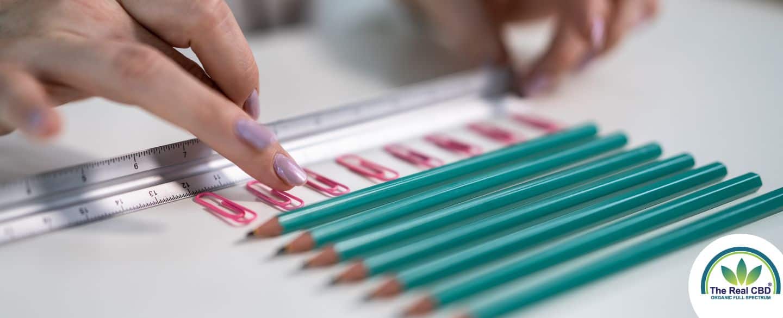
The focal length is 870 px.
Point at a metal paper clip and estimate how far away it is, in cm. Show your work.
Position in the image: (366, 168)
Opposite edges: (335, 159), (398, 176)
Apparent size = √((398 − 335)² + (176 − 159)²) = 65 px
Actual size ≈ 2.7 cm
Depth = focal length × actual size / apparent size = 870 × 2.7 / 65 = 36.1 cm
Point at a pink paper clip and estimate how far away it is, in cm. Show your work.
Position in the image: (229, 209)
Opposite edges: (196, 197), (254, 219)
Apparent size = √((254 − 196)² + (219 − 197)²) = 62 px
Actual size ≈ 2.3 cm
Depth = focal length × actual size / apparent size = 870 × 2.3 / 62 = 32.3 cm
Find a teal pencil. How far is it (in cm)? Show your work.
Position in the image: (511, 217)
Opposite edges: (336, 280), (690, 157)
Apparent size = √((690 − 336)² + (280 − 157)²) = 375 px
Actual size ≈ 13.3 cm
Depth = focal length × actual size / apparent size = 870 × 13.3 / 375 = 30.9 cm
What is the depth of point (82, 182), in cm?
32.2
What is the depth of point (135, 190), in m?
0.33
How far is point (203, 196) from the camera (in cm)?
33.8
